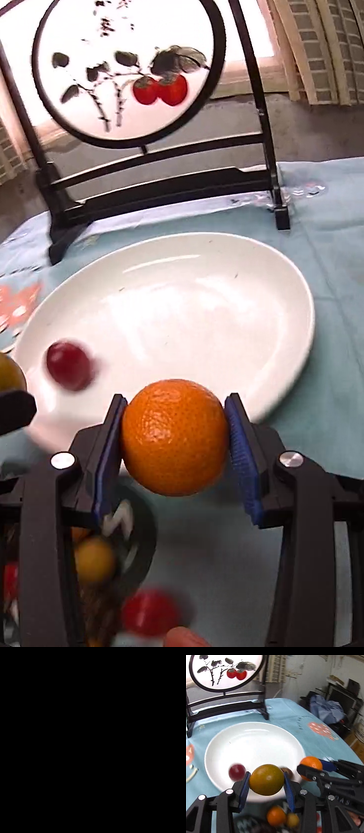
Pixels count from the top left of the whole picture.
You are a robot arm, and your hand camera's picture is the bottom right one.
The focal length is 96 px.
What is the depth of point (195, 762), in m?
0.211
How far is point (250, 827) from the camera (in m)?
0.133
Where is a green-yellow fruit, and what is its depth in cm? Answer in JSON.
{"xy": [266, 779], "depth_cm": 9.7}
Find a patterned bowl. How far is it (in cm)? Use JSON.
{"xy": [242, 823], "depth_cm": 13.6}
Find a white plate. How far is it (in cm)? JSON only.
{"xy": [253, 744], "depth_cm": 28.2}
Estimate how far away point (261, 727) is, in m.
0.318
